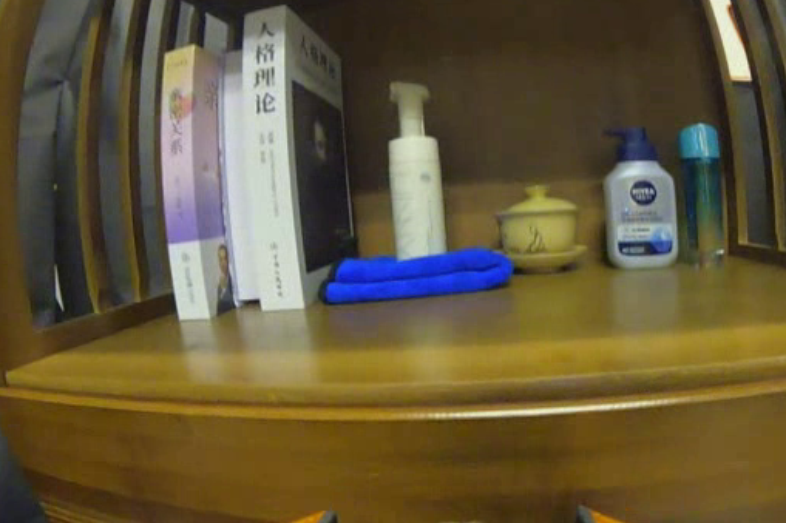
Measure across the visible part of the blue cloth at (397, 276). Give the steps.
Physical span ≈ 12.7 cm
Edge pixels: (329, 283), (511, 267)
Span in pixels = √((511 - 329)² + (283 - 267)²) = 183 px
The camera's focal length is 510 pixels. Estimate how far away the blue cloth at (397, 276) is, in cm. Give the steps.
Depth = focal length · physical span / span in pixels = 510 · 12.7 / 183 = 35.4 cm
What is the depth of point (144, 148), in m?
0.328
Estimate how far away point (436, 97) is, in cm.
47.0
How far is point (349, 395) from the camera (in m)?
0.169
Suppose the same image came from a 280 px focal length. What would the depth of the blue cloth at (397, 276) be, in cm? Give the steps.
Depth = focal length · physical span / span in pixels = 280 · 12.7 / 183 = 19.4 cm
